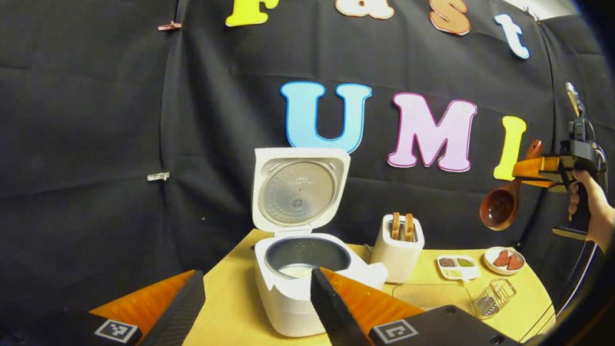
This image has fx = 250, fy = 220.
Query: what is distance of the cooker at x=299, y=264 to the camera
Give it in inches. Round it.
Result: 26 in
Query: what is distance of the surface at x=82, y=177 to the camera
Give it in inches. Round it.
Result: 21 in
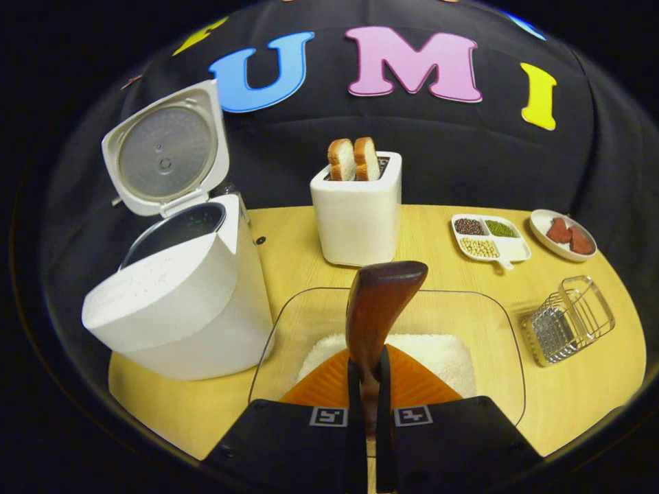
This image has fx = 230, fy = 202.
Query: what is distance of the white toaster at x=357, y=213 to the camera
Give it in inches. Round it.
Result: 12 in
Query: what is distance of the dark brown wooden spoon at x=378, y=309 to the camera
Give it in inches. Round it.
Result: 3 in
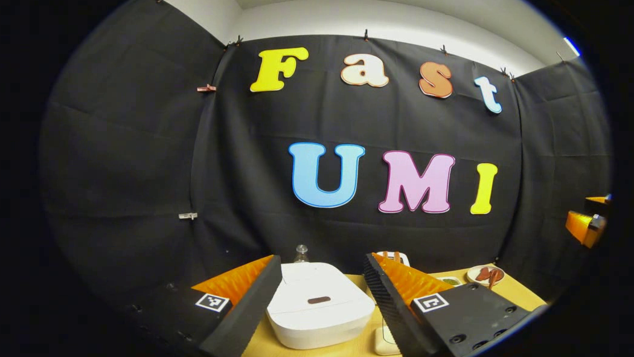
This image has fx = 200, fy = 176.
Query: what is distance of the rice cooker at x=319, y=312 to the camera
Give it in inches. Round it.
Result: 14 in
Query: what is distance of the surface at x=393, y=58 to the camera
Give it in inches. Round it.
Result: 31 in
